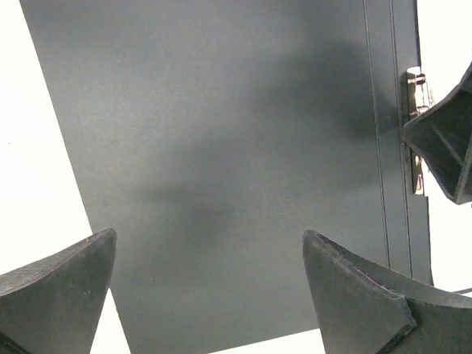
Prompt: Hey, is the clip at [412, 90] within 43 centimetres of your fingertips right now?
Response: Yes.

